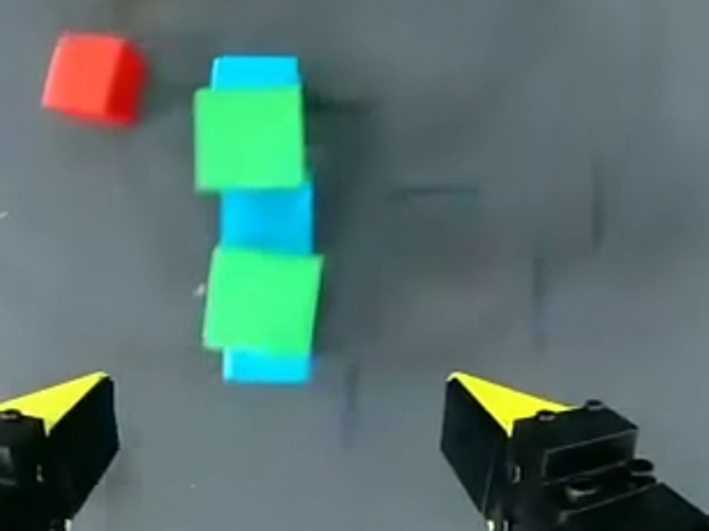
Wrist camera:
Cropping away the half of the image without the red cube at (93,81), which half would be kept, left or right? -> Left
Is there more horizontal room between the red cube at (93,81) and the left edge of the photo than between it and the right edge? -> No
Discarding the one that sits lower in the picture, which of the red cube at (93,81) or the green cube at (259,294) is kept? -> The red cube
